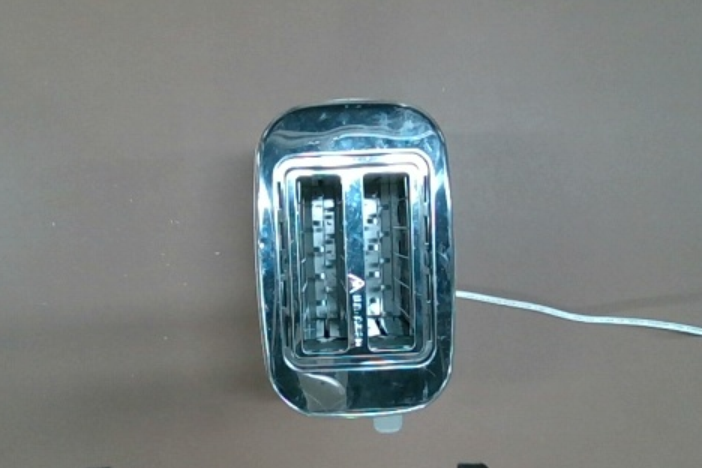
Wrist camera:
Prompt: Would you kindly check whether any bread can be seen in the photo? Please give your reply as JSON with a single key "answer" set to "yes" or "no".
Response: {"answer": "no"}

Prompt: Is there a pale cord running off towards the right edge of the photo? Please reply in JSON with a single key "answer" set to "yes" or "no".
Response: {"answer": "yes"}

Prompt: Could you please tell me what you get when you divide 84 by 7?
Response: Twelve

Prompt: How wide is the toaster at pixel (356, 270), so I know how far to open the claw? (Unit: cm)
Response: 15.4 cm

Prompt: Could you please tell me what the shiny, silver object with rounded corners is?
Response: A two-slice toaster

